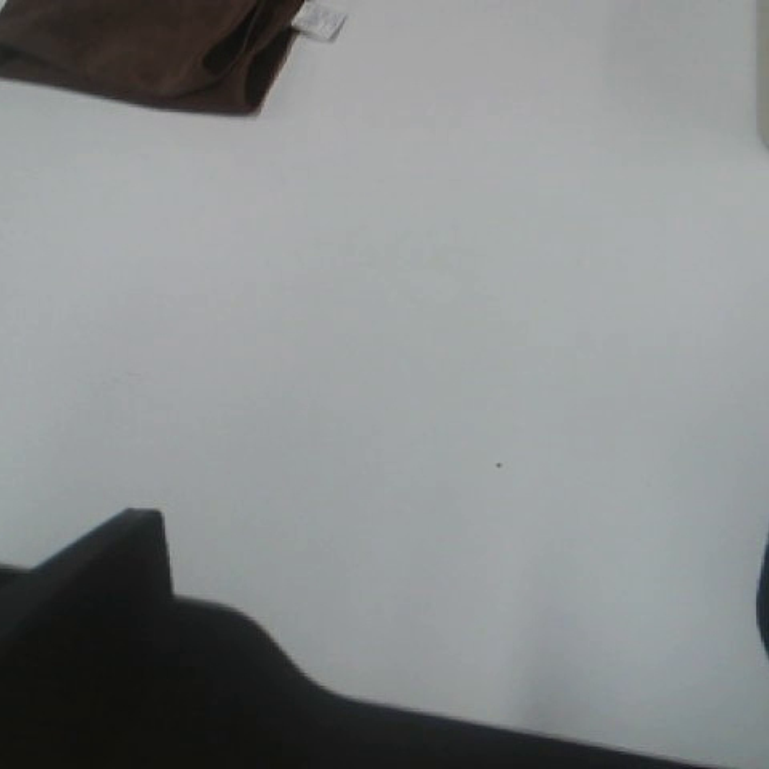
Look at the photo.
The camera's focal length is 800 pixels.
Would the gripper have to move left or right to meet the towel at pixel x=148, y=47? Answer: Left
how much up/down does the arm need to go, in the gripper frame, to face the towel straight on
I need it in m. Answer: 0.073 meters up
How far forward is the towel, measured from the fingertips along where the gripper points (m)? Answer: 0.401 meters
